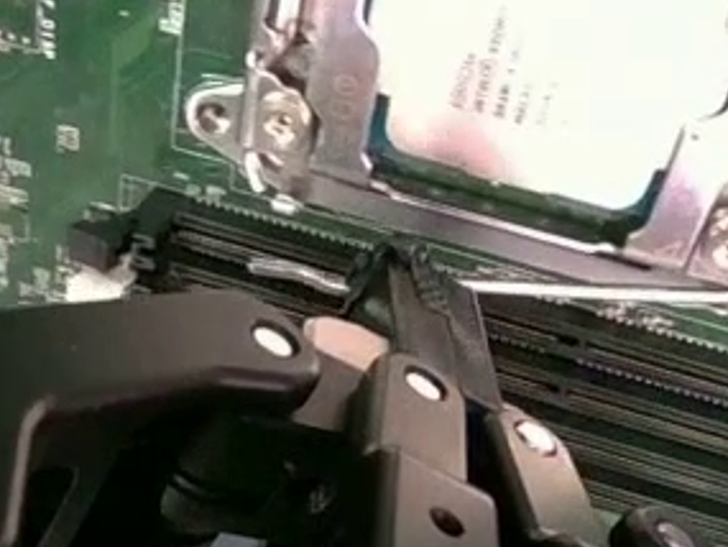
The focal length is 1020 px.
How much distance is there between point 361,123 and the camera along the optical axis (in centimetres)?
15.4

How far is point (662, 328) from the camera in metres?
0.167

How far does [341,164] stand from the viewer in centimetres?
15.8

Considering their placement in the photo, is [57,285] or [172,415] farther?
[57,285]

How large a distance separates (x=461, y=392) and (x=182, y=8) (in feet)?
0.244

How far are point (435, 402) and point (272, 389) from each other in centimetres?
2.1

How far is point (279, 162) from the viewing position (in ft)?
0.533

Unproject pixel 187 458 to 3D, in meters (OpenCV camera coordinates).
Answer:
(-0.019, 0.020, 0.106)

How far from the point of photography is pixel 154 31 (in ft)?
0.530

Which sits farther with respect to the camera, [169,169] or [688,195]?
[169,169]

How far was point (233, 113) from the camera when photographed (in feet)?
0.537

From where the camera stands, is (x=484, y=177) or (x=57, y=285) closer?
(x=484, y=177)

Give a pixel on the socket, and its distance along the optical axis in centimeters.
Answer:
(297, 80), 15.5 centimeters

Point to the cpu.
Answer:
(573, 16)

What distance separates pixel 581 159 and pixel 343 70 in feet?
0.120

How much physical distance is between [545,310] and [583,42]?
4.8cm

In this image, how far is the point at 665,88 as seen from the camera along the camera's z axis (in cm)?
14.1

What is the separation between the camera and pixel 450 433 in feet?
0.367

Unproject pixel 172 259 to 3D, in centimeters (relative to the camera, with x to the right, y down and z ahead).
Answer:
(-3.3, -0.2, 17.4)
